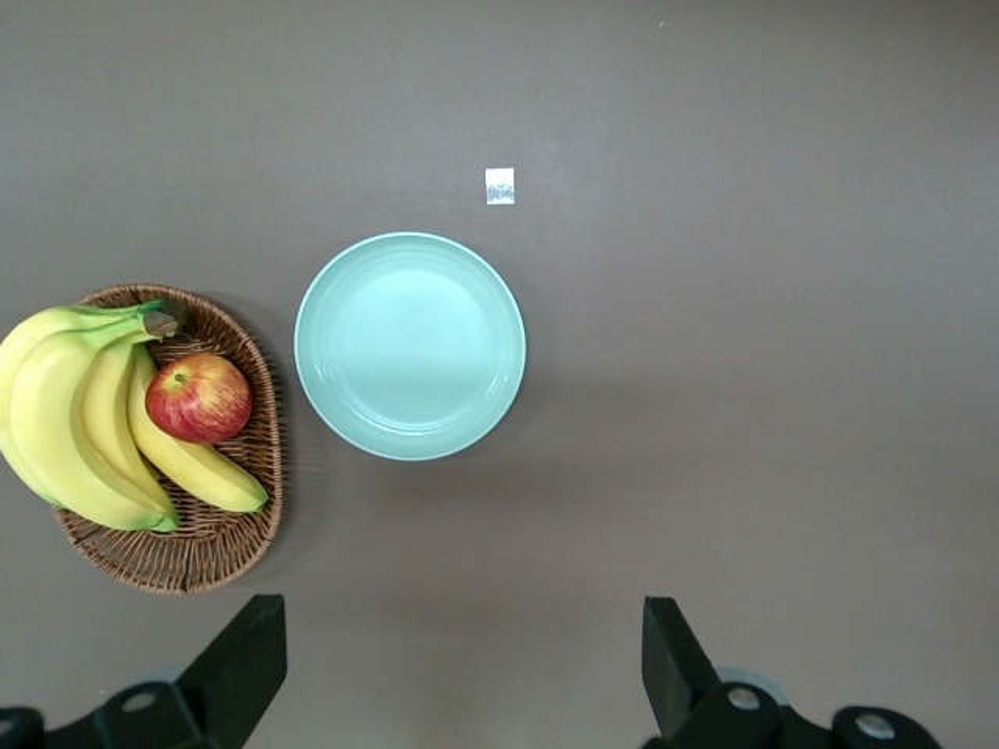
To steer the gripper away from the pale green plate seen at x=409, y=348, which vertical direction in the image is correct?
down
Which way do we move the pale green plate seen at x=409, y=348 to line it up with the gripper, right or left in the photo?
right
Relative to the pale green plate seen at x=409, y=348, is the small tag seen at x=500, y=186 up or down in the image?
up
